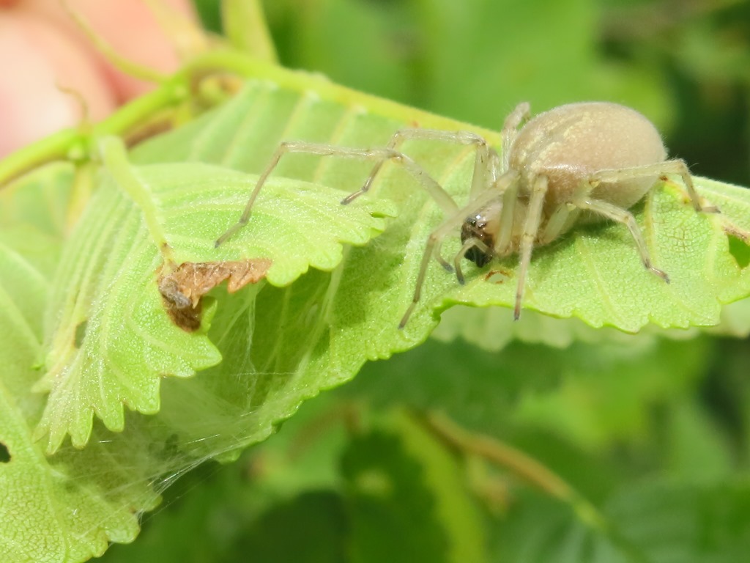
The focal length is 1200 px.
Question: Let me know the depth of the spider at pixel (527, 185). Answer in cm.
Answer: 5.9 cm

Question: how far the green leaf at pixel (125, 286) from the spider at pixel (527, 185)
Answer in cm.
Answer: 2.0 cm

